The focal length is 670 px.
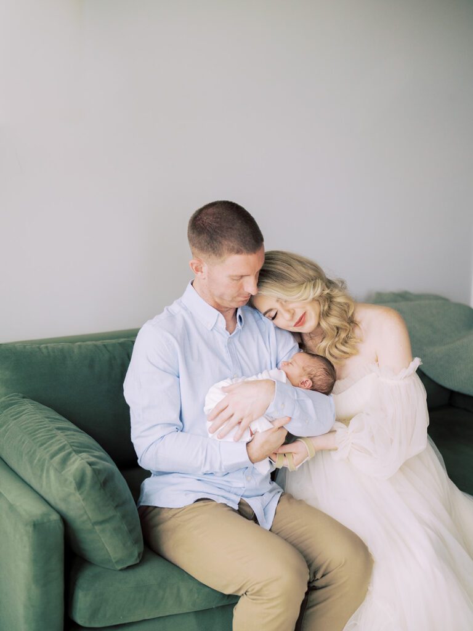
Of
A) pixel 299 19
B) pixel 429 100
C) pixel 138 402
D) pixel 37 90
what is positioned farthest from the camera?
pixel 429 100

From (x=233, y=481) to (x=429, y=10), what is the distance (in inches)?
115

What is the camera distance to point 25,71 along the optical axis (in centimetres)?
242

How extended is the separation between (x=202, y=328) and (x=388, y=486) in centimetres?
74

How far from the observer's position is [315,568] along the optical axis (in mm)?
1818

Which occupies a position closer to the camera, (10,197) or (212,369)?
(212,369)

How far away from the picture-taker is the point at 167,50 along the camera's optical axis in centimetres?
273

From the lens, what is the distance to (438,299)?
3.67 meters

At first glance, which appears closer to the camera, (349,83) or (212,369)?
(212,369)

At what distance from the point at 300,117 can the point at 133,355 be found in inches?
67.0

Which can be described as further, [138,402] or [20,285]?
[20,285]

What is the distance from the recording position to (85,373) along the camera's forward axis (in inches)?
89.5

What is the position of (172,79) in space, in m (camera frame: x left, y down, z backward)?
(0.26, -0.97, -2.76)

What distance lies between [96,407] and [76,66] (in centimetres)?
128

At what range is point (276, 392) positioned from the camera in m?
1.90

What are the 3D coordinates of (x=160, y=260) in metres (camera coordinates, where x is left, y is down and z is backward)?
(0.32, -0.23, -2.86)

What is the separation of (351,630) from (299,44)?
98.4 inches

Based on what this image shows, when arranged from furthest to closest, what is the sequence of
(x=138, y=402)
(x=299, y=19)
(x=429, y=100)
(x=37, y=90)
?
(x=429, y=100)
(x=299, y=19)
(x=37, y=90)
(x=138, y=402)

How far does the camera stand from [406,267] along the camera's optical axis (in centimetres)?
381

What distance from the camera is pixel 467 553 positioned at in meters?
2.02

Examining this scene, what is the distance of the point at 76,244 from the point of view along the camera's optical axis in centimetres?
263

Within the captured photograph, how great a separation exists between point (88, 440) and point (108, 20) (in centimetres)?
164

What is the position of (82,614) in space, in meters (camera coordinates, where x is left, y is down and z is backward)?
(0.38, 0.74, -1.65)
